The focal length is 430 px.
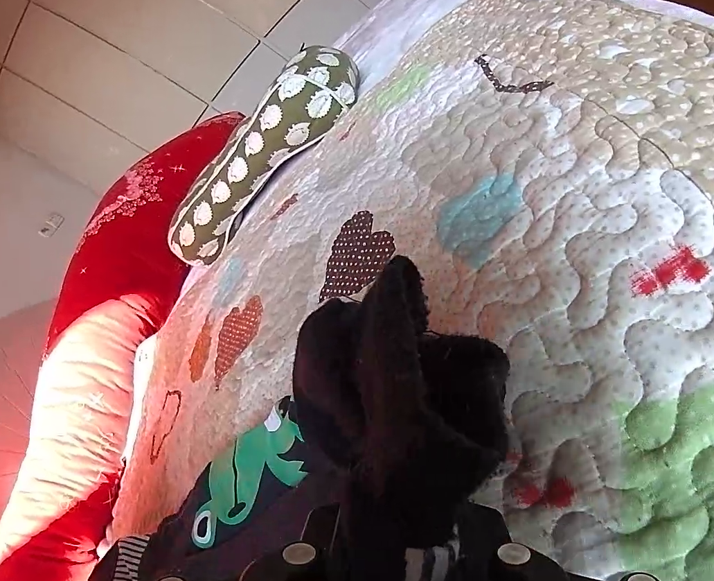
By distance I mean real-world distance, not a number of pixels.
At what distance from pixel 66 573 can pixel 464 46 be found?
870mm

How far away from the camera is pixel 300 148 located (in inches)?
22.61

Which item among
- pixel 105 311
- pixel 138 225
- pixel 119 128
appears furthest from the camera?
pixel 119 128

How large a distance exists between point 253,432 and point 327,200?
0.21m

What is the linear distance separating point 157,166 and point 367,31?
0.61 metres

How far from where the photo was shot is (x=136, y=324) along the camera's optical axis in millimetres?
746

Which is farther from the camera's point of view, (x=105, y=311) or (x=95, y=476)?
(x=105, y=311)

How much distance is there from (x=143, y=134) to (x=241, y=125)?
1747 mm

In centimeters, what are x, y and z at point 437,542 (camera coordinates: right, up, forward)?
(1.7, -5.6, 8.2)

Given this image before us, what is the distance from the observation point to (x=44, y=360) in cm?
67.5

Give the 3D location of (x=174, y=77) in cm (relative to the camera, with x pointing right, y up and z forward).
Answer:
(-91.9, 109.2, 180.6)

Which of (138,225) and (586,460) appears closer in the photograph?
(586,460)

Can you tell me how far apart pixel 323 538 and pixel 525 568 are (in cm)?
4.4

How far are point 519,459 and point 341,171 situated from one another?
33.5cm

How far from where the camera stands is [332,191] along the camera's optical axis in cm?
37.9

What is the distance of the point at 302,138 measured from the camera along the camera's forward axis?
0.56 m

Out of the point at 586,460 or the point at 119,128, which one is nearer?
the point at 586,460

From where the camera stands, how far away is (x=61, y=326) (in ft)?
2.24

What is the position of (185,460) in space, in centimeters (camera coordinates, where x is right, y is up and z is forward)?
(-17.2, -15.9, 36.9)

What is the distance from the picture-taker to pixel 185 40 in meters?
1.68

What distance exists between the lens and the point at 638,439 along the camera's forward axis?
0.10 meters

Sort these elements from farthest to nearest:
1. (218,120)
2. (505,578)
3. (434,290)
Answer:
(218,120)
(434,290)
(505,578)

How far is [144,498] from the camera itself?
424 mm
